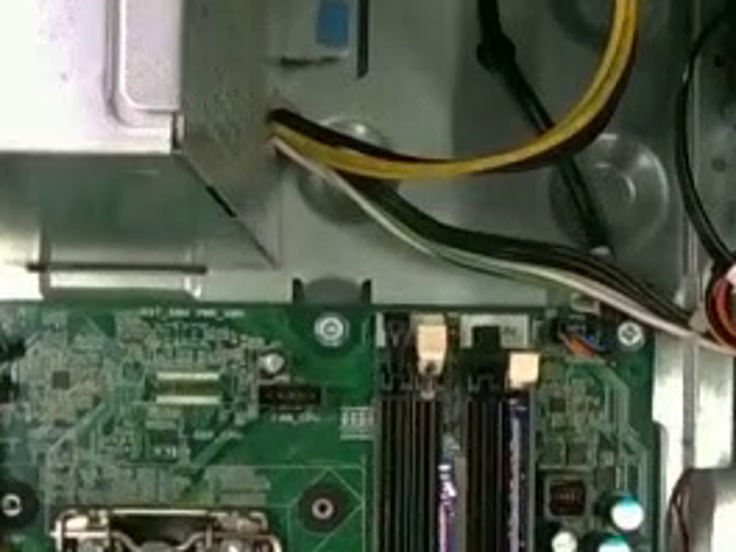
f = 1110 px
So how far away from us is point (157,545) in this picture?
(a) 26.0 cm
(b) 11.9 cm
a
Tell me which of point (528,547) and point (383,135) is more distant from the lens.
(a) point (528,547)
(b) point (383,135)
b
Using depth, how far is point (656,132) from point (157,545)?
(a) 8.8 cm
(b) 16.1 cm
b
